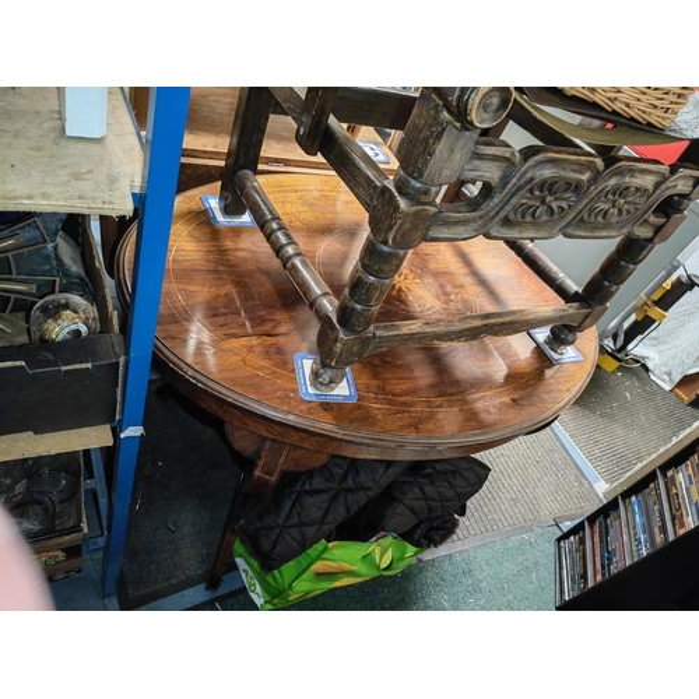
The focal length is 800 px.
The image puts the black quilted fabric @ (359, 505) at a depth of 1.7 metres.
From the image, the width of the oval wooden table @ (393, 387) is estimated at 0.9 metres.
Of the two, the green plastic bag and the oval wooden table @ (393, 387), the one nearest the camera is the oval wooden table.
